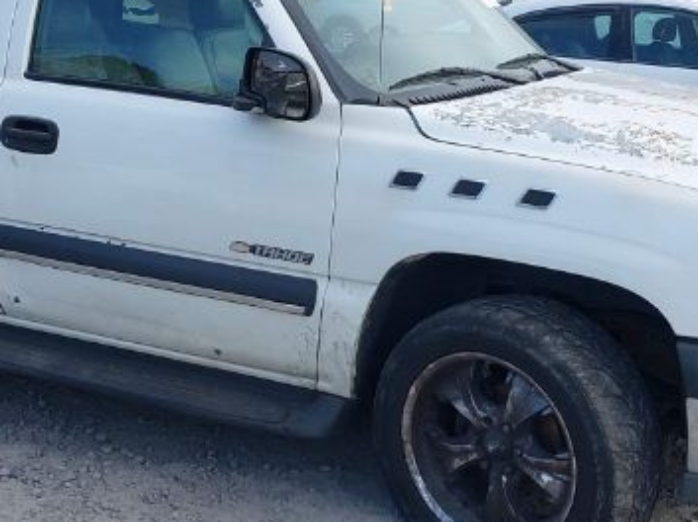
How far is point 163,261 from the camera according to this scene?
4198 mm

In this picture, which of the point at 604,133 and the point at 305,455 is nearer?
the point at 604,133

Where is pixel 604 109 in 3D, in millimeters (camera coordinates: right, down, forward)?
(814, -485, 4200)

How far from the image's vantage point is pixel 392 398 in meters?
3.98

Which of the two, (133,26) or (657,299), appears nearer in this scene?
(657,299)

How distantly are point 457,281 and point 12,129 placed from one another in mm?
1587

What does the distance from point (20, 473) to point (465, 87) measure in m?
2.03

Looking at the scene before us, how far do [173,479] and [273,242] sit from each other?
1.04 meters

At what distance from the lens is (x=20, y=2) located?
4.45 m

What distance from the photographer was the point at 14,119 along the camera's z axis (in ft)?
14.4

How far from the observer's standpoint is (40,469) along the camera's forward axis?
4579mm

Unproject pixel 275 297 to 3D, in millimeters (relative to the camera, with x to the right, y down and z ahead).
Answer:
(-228, 113, 4041)

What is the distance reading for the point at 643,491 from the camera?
3750mm

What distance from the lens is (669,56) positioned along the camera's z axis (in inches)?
371

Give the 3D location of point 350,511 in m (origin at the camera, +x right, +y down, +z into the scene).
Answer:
(0.00, 0.83, 4.34)

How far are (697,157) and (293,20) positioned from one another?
129 cm

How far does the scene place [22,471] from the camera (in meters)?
4.56

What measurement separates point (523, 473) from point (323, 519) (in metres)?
0.73

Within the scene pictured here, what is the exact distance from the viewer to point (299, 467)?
4.69 metres

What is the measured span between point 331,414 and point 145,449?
39.5 inches
